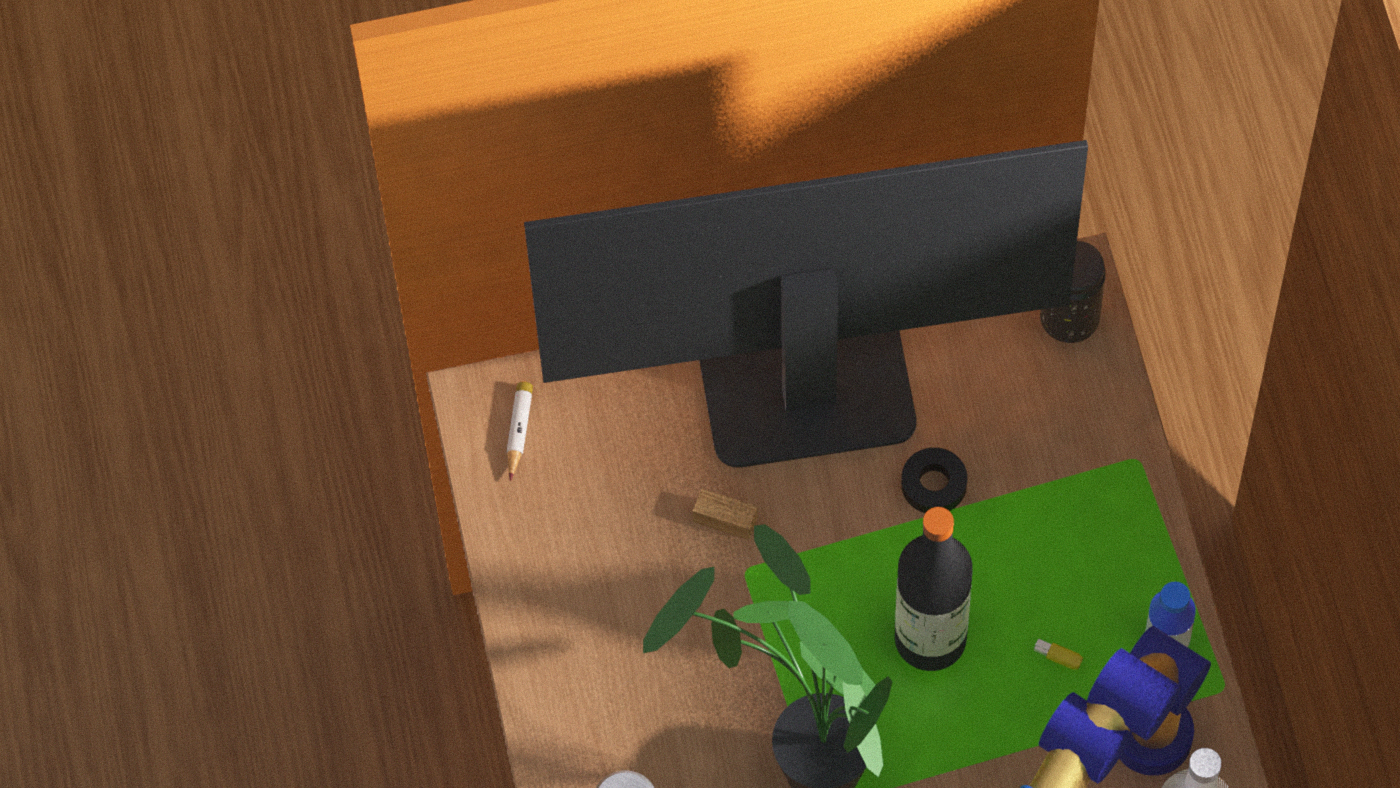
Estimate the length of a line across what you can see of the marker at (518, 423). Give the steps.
True size ≈ 11.2 cm
Opposite edges: (510, 480), (525, 382)
Size in pixels = √((525 − 510)² + (480 − 382)²) = 99 px
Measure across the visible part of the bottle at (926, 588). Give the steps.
True size ≈ 7.4 cm
Opposite edges: (897, 586), (970, 591)
Size in pixels = √((970 − 897)² + (591 − 586)²) = 73 px
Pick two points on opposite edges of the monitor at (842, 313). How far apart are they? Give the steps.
True size ≈ 56.3 cm
Opposite edges: (540, 358), (1071, 280)
Size in pixels = √((1071 − 540)² + (358 − 280)²) = 537 px
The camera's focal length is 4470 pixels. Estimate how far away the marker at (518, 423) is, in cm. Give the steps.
Depth = focal length × true size ÷ size in pixels = 4470 × 11.2 ÷ 99 = 505.7 cm
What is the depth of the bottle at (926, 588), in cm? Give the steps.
Depth = focal length × true size ÷ size in pixels = 4470 × 7.4 ÷ 73 = 453.1 cm
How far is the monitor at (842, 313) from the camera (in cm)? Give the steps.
Depth = focal length × true size ÷ size in pixels = 4470 × 56.3 ÷ 537 = 468.6 cm
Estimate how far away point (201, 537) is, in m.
5.78
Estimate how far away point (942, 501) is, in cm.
475.4
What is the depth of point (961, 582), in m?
4.52
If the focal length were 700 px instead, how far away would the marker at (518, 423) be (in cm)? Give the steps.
Depth = focal length × true size ÷ size in pixels = 700 × 11.2 ÷ 99 = 79.2 cm
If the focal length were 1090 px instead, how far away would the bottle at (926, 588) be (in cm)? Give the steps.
Depth = focal length × true size ÷ size in pixels = 1090 × 7.4 ÷ 73 = 110.5 cm
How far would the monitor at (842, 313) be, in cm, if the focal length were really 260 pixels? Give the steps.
Depth = focal length × true size ÷ size in pixels = 260 × 56.3 ÷ 537 = 27.3 cm
